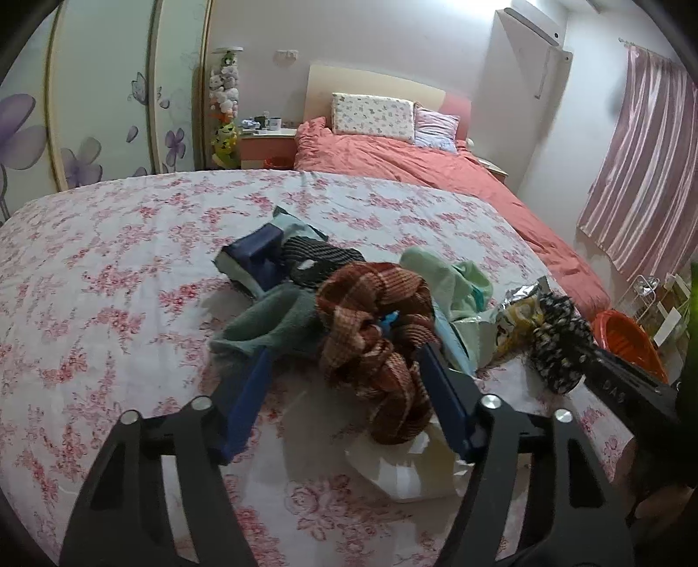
The camera's distance to the spot at pixel 458,122 is greater than its distance to the spot at pixel 358,333 by 182.1 centimetres.
The depth of the spot at pixel 395,301 is 14.4 centimetres.
The estimated depth of the spot at pixel 534,377 from the camera is 18.0 centimetres.
The distance between the lens and the spot at pixel 215,78 is 135.9 centimetres.
In this image, the depth of the spot at pixel 295,353 is roughly 15.5 centimetres.
